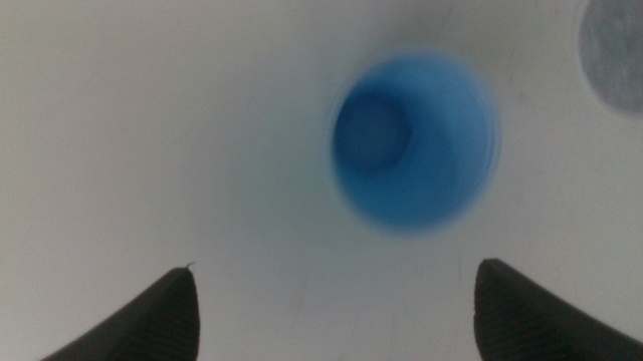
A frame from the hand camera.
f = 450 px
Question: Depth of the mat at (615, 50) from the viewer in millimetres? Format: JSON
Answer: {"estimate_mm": 246}

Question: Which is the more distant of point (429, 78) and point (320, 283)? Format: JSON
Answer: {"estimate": "point (320, 283)"}

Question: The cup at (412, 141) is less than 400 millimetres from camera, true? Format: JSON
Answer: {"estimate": true}

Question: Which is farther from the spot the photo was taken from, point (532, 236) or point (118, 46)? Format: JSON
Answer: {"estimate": "point (532, 236)"}

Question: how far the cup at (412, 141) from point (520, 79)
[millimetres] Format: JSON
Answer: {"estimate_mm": 69}

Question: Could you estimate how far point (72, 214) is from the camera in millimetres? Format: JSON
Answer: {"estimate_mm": 227}

